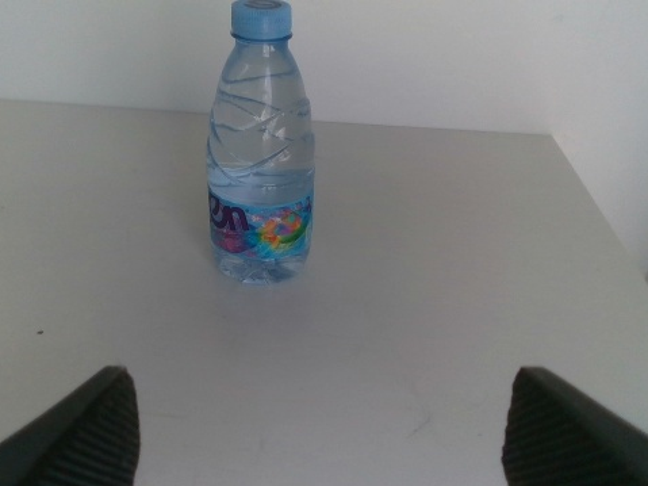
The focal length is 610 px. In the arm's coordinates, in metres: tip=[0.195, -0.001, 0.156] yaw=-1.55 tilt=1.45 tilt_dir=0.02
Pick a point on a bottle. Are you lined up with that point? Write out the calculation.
Bottle: at (261, 140)
Spot straight below the gripper: below the image
Gap right in the image ≈ -0.024 m
Gap up in the image ≈ 0.236 m
Image right, in the arm's axes = (cos(yaw), sin(yaw)) = (cos(-1.55), sin(-1.55)) = (0.021, -1.000)
Image up, in the arm's axes = (-sin(yaw), cos(yaw)) = (1.000, 0.021)
Move = gap right · image right + gap up · image up = -0.024 · (0.021, -1.000) + 0.236 · (1.000, 0.021) = (0.235, 0.029) m
Target = tip + move = (0.195, -0.001) + (0.235, 0.029) = (0.430, 0.028) m
Length of the move = √(0.235² + 0.029²) = 0.237 m
Lined up (within 0.02 m)? 0.237 ≥ 0.02, so no
